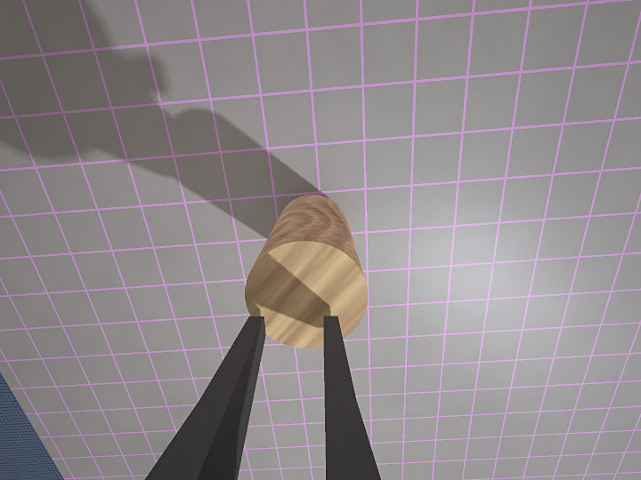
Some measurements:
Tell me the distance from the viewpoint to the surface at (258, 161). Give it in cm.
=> 15.6 cm.
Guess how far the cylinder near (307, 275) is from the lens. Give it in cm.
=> 9.4 cm.
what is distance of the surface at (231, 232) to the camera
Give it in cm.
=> 17.1 cm.
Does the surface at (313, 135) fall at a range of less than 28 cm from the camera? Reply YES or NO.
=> YES.
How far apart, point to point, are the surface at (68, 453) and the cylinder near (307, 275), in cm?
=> 30.5 cm.
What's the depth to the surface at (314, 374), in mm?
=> 208 mm.
